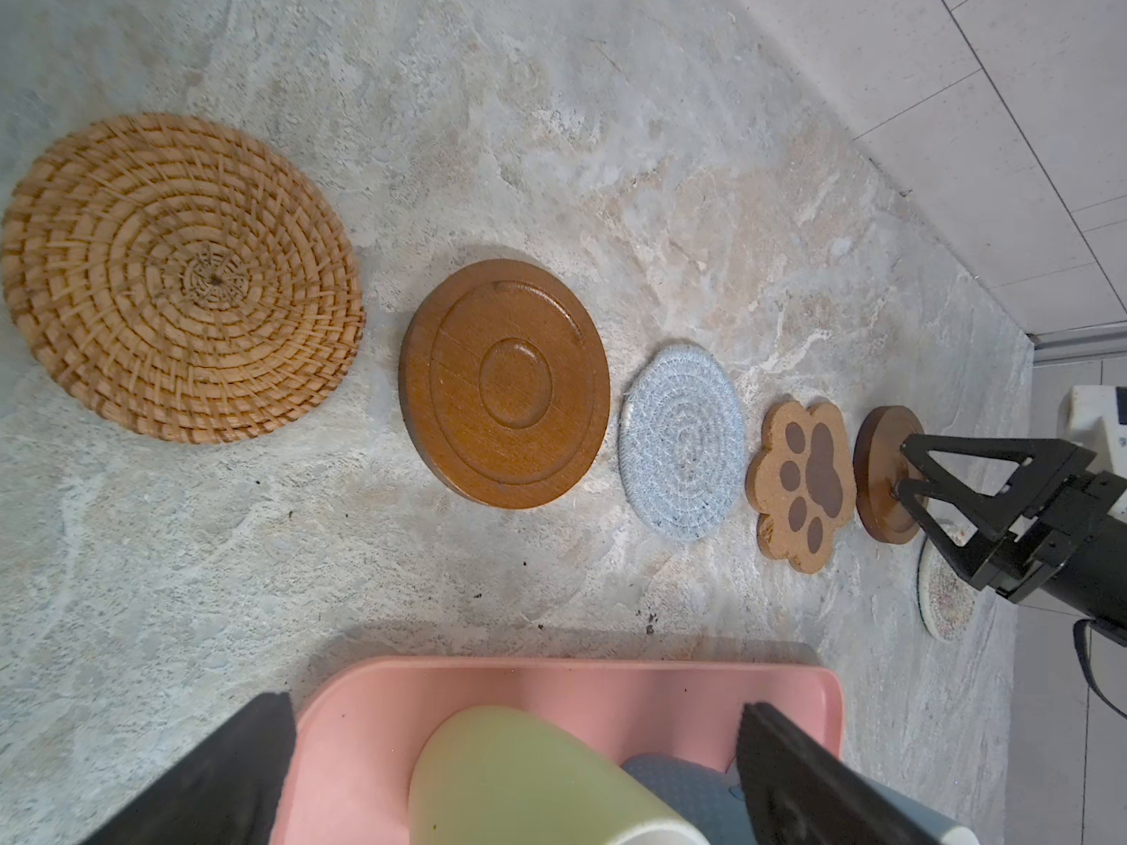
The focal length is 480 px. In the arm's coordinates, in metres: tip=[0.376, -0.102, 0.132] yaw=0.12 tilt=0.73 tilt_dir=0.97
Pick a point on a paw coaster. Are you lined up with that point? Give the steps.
Paw coaster: pixel (802, 491)
Spot straight below the gripper: (360, 587)
Gap right in the picture: about 0.311 m
Gap up in the picture: about 0.029 m
Picture right, in the arm's axes = (cos(yaw), sin(yaw)) = (cos(0.12), sin(0.12)) = (0.993, 0.120)
Picture up, in the arm's axes = (-sin(yaw), cos(yaw)) = (-0.120, 0.993)
Move = gap right * picture right + gap up * picture up = 0.311 * (0.993, 0.120) + 0.029 * (-0.120, 0.993) = (0.305, 0.066) m
Target = tip + move = (0.376, -0.102) + (0.305, 0.066) = (0.681, -0.036) m
Length of the move = sqrt(0.305^2 + 0.066^2) = 0.312 m
Lined up (within 0.02 m)? 0.312 >= 0.02, so no
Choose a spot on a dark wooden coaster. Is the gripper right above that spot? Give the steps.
Dark wooden coaster: pixel (504, 362)
Spot straight below the gripper: (360, 587)
Gap right in the picture: about 0.062 m
Gap up in the picture: about 0.092 m
Picture right, in the arm's axes = (cos(yaw), sin(yaw)) = (cos(0.12), sin(0.12)) = (0.993, 0.120)
Picture up, in the arm's axes = (-sin(yaw), cos(yaw)) = (-0.120, 0.993)
Move = gap right * picture right + gap up * picture up = 0.062 * (0.993, 0.120) + 0.092 * (-0.120, 0.993) = (0.051, 0.099) m
Target = tip + move = (0.376, -0.102) + (0.051, 0.099) = (0.427, -0.003) m
Length of the move = sqrt(0.051^2 + 0.099^2) = 0.111 m
Lined up (within 0.02 m)? 0.111 >= 0.02, so no
